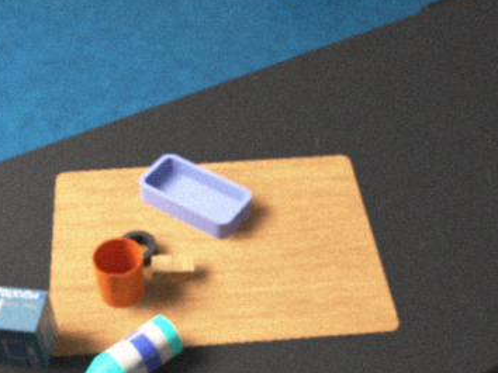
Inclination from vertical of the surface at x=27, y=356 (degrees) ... 0
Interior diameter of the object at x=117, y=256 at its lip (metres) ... 0.057
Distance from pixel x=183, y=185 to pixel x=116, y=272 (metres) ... 0.174
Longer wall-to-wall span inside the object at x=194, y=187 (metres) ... 0.132
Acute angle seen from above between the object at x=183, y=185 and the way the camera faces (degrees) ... 60
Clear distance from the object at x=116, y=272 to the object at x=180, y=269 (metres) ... 0.011
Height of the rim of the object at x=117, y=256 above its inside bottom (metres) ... 0.063
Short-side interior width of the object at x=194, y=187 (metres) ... 0.062
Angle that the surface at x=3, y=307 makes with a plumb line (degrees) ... 90
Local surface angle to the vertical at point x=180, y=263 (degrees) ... 88
